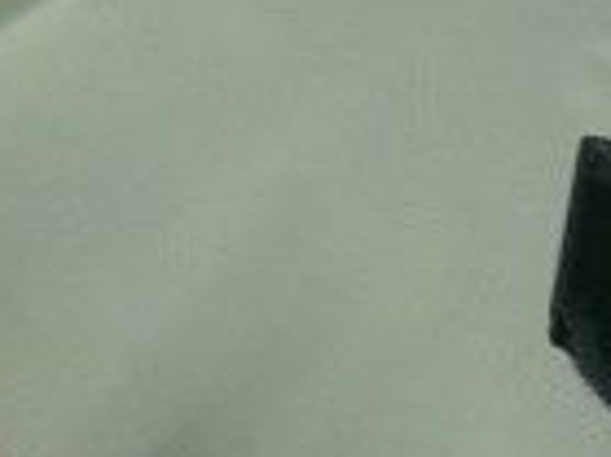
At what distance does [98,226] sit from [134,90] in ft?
0.134

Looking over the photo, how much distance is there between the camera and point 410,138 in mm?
238

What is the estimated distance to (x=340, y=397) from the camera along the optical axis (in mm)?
189

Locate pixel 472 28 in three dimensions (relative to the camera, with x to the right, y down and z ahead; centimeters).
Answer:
(4.4, -5.5, 27.1)

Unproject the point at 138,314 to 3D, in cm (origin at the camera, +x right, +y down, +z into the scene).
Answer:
(-3.3, 1.7, 18.5)

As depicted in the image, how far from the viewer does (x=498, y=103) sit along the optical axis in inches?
10.04

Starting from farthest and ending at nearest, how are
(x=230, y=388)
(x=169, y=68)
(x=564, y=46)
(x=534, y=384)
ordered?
1. (x=564, y=46)
2. (x=169, y=68)
3. (x=534, y=384)
4. (x=230, y=388)

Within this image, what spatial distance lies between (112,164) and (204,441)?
64mm

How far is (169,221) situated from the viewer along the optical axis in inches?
7.90

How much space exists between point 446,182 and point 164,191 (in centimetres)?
6.8

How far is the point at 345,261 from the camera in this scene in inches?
8.23

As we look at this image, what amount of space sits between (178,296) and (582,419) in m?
0.082

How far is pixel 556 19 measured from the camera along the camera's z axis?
11.22 inches

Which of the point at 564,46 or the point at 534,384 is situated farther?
the point at 564,46

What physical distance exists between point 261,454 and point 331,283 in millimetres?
42

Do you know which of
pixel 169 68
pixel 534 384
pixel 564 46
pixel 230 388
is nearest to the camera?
pixel 230 388

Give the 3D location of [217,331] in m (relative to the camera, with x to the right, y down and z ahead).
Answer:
(-0.018, 0.020, 0.189)

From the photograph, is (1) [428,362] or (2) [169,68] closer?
(1) [428,362]

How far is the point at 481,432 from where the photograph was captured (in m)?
0.195

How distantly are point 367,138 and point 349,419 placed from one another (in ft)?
0.241

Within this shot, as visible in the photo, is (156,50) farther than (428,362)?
Yes

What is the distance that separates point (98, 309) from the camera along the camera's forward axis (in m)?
0.183

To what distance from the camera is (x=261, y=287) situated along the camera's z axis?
198mm
